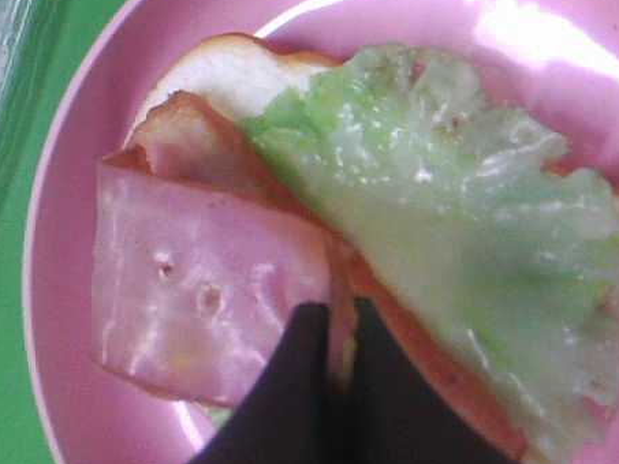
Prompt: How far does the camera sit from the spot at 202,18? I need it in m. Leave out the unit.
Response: 0.187

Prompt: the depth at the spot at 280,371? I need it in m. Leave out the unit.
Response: 0.093

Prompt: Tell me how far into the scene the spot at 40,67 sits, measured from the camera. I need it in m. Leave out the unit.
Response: 0.240

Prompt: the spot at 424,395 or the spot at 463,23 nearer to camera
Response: spot at 424,395

